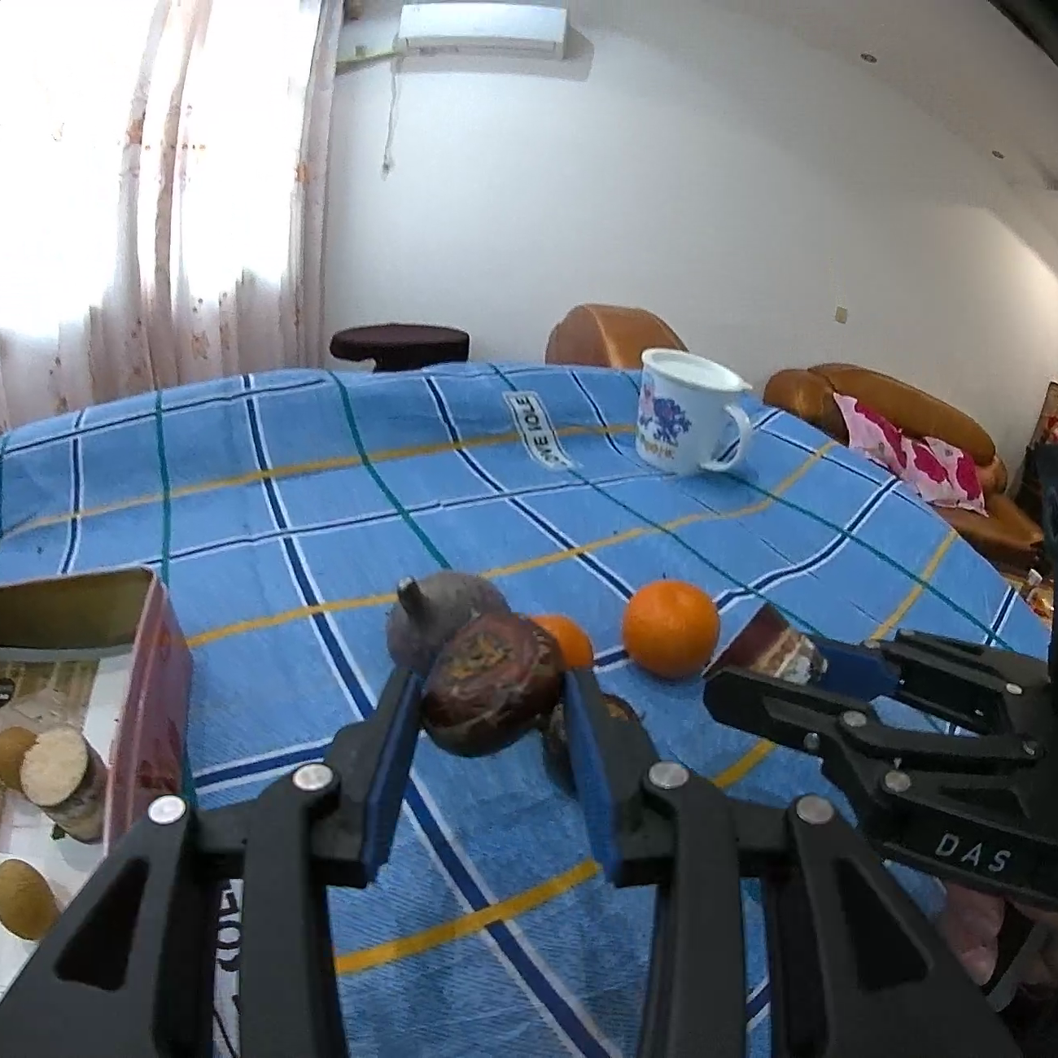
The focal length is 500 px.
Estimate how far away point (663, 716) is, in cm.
19.5
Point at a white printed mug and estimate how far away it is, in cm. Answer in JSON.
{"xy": [688, 409], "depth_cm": 38.8}
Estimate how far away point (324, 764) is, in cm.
8.1
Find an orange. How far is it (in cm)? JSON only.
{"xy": [670, 618], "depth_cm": 20.6}
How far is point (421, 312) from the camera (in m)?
2.27
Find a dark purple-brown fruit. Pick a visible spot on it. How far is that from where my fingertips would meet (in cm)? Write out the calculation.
Where the fingertips would meet: at (490, 686), depth ≈ 13.1 cm
Dark purple-brown fruit: at (494, 681), depth ≈ 11.1 cm
Ahead = object depth - fingertip depth = 11.1 - 13.1 = -2.0 cm
Right of the fingertips ≈ 0.1 cm
Down from the fingertips ≈ -0.6 cm
Straight-line distance = √(ahead² + right² + down²) = √((-2.0)² + 0.1² + (-0.6)²) = 2.1 cm
